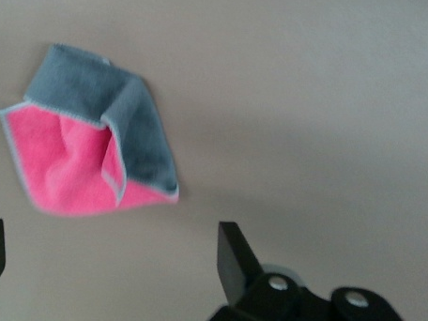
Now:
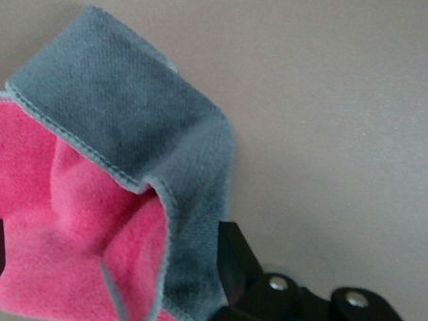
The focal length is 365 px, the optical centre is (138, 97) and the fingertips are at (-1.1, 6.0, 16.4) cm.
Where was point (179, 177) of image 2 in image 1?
[118, 113]
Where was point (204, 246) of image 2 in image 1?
[154, 149]
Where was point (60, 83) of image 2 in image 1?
[50, 87]
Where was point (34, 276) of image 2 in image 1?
[71, 191]
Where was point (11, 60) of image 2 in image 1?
[23, 83]
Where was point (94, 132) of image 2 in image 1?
[75, 106]
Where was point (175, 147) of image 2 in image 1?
[116, 100]
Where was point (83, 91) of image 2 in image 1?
[62, 87]
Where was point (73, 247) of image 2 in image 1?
[85, 168]
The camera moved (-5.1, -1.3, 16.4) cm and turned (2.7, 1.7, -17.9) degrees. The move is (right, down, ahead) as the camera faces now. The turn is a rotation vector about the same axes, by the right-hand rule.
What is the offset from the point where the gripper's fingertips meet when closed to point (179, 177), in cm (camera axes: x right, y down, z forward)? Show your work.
Match in image 1: (118, 113)
Lens distortion: small
With the camera's turn undone = (118, 113) rotated by (-2.7, -1.7, 17.9) degrees = (101, 121)
Shift in x = 101 - 179 = -78 px
Pixels from centre = 101 - 138 = -37 px
Depth = (focal length * move right - pixels from centre * move ahead) / shift = (365 * (-5.1) - (-37) * 16.4) / (-78) = (-1861.5 - (-606.8)) / (-78) = -1254.7 / (-78) = 16.1 cm
Right of the camera = (x - centre x) * depth / focal length = (179 - 138) * 16.1 / 365 = 1.8 cm
Down from the camera = (y - centre y) * depth / focal length = (177 - 97) * 16.1 / 365 = 3.5 cm
From the fingertips = (right, down, depth) - fingertips = (1.8, 3.5, 16.1) - (-1.1, 6.0, 16.4) = (2.9, -2.5, -0.3) cm
Between the fingers? no
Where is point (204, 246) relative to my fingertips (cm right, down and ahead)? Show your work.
Match in image 1: (154, 149)
Lens distortion: small
With the camera's turn undone = (154, 149) rotated by (-2.7, -1.7, 17.9) degrees = (124, 167)
Shift in x = 124 - 204 = -80 px
Pixels from centre = 124 - 138 = -14 px
Depth = (focal length * move right - pixels from centre * move ahead) / shift = (365 * (-5.1) - (-14) * 16.4) / (-80) = (-1861.5 - (-229.6)) / (-80) = -1631.9 / (-80) = 20.4 cm
Right of the camera = (x - centre x) * depth / focal length = (204 - 138) * 20.4 / 365 = 3.7 cm
Down from the camera = (y - centre y) * depth / focal length = (246 - 97) * 20.4 / 365 = 8.3 cm
From the fingertips = (right, down, depth) - fingertips = (3.7, 8.3, 20.4) - (-1.1, 6.0, 16.4) = (4.8, 2.3, 4.0) cm
Between the fingers? no
